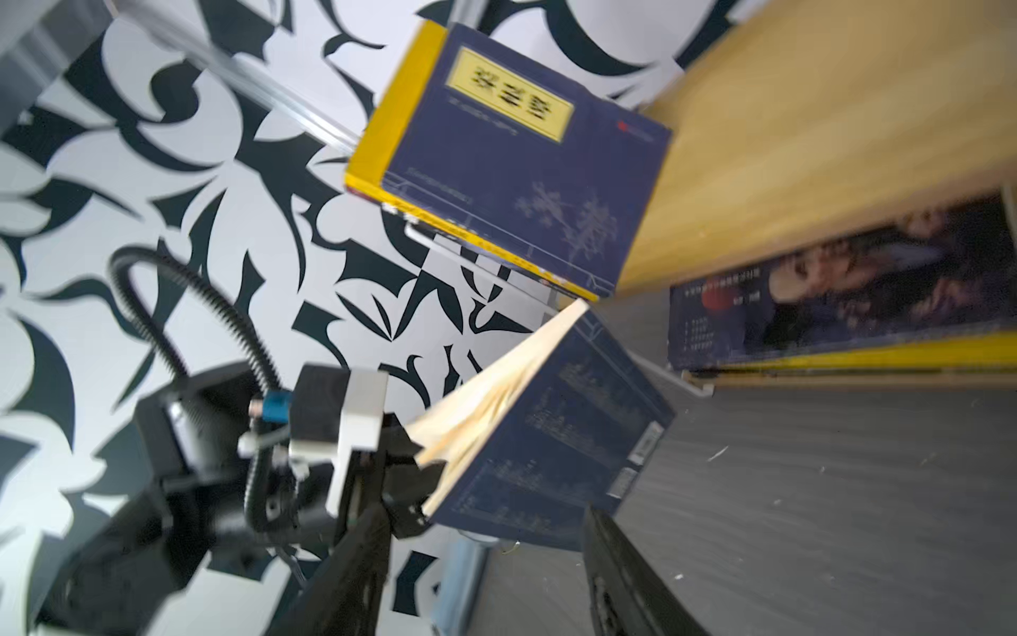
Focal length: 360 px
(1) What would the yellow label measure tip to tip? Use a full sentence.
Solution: The longest visible dimension of the yellow label is 9.2 cm.
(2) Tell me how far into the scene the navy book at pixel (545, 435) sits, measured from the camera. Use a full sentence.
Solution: Looking through the camera, the navy book at pixel (545, 435) is about 18.0 cm away.
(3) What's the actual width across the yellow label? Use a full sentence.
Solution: The yellow label measures 3.0 cm across.
